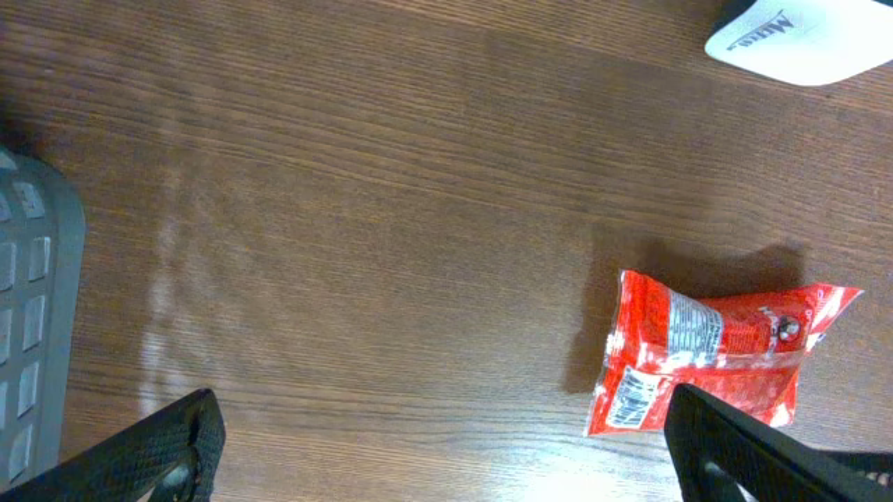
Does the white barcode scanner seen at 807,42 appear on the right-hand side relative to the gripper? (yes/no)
Yes
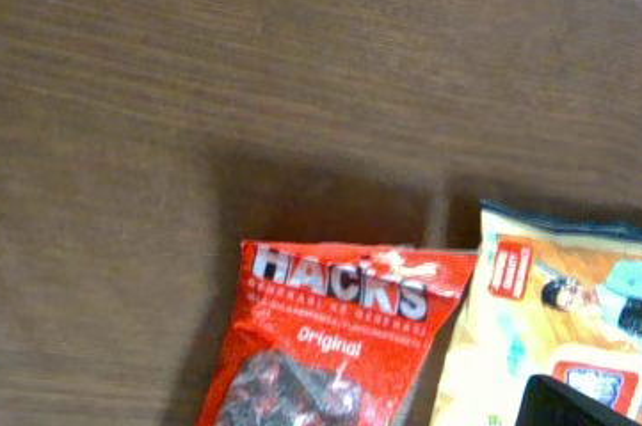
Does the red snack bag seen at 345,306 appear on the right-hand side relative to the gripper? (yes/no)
Yes
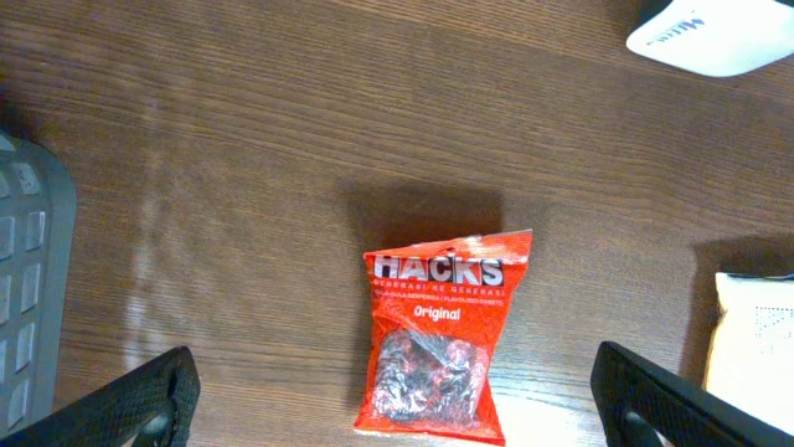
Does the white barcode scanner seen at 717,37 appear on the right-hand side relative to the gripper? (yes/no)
Yes
